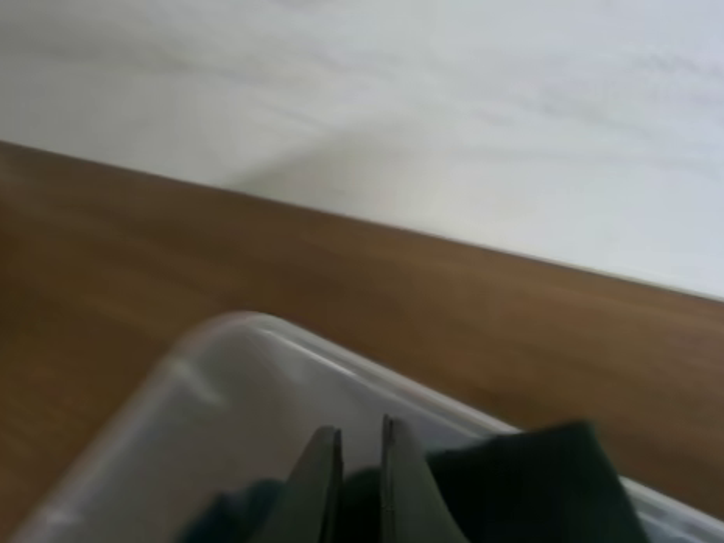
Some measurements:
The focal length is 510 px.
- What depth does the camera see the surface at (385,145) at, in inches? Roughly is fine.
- 13 inches
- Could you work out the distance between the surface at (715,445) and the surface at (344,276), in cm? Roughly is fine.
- 24 centimeters
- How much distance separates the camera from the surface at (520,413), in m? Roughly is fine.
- 0.29 meters
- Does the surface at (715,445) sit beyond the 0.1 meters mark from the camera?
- Yes
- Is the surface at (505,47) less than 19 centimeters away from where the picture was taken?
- No
